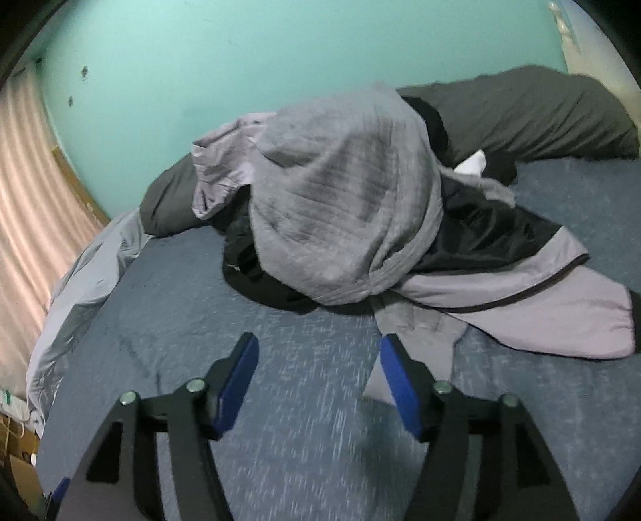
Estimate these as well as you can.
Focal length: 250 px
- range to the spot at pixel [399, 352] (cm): 9.5
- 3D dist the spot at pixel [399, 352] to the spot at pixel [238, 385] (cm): 6.5
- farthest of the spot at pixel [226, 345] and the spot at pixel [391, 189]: spot at pixel [226, 345]
